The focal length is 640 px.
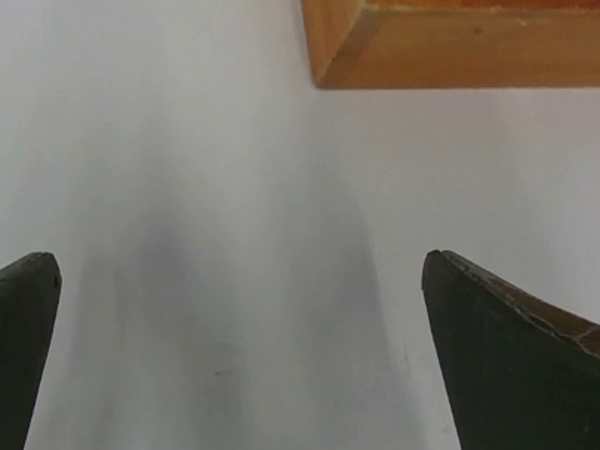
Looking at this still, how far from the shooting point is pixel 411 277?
0.192m

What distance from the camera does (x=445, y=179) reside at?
0.667 ft

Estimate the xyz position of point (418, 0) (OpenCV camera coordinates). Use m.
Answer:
(0.030, -0.057, 0.161)

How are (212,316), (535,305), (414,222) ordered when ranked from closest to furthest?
1. (535,305)
2. (212,316)
3. (414,222)

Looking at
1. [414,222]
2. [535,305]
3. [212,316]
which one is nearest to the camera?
[535,305]

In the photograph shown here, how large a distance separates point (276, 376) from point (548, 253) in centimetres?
9.4

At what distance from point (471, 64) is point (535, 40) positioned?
1.9 cm

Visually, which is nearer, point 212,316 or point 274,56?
point 212,316

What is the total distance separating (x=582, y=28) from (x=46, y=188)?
15.5 centimetres

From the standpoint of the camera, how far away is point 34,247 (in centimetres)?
16.7

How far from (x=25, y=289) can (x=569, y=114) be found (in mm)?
181

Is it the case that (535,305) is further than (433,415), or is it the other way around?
(433,415)

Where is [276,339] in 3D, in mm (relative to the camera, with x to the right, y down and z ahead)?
(-7, 31, 178)

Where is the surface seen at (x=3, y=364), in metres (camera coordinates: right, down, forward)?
(-0.054, 0.025, 0.113)

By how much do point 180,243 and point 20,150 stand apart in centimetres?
5.2

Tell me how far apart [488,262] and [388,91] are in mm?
61

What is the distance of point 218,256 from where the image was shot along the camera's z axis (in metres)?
0.179

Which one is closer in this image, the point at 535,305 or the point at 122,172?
the point at 535,305

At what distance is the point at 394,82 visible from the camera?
202mm

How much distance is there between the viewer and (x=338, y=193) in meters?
0.193

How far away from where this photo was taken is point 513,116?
0.707ft

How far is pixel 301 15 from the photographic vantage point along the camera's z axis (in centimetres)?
20.5

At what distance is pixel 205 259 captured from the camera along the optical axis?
0.178 meters
